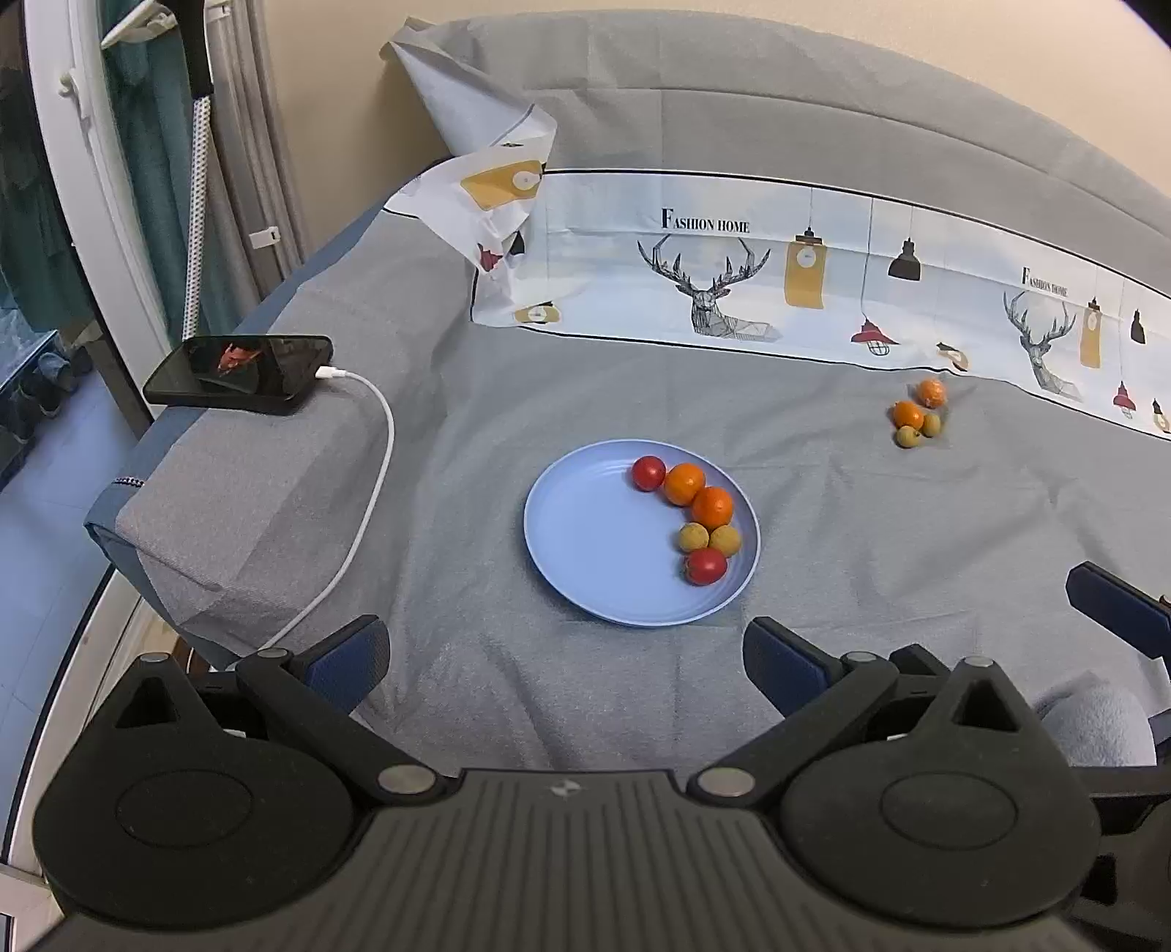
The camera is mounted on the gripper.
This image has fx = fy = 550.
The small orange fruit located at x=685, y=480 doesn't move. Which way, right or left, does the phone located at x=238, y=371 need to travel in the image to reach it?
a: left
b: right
b
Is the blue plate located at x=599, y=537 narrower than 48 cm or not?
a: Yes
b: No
a
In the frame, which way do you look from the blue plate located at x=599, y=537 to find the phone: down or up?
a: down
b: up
b
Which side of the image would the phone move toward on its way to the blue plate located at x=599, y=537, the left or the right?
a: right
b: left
a
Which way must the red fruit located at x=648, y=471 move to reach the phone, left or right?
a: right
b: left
b
